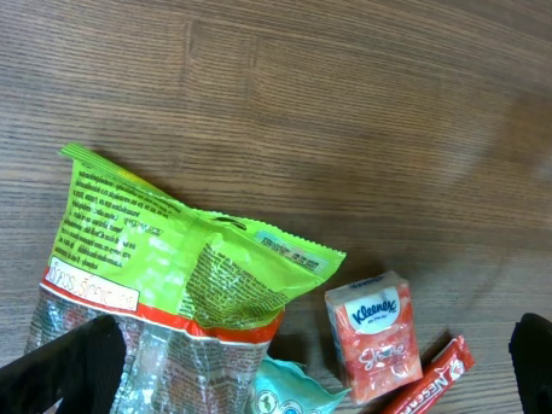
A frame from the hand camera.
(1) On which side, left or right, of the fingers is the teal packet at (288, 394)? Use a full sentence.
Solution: Aligning the TCP with the teal packet at (288, 394) requires a shift to the left.
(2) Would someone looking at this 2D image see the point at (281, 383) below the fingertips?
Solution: Yes.
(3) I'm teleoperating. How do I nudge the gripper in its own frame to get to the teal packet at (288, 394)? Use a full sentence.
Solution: The TCP reaches the teal packet at (288, 394) after a tool-frame translation of 1.8 cm to the left, 13.4 cm down and 8.6 cm forward.
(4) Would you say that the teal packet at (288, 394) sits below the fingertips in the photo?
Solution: Yes.
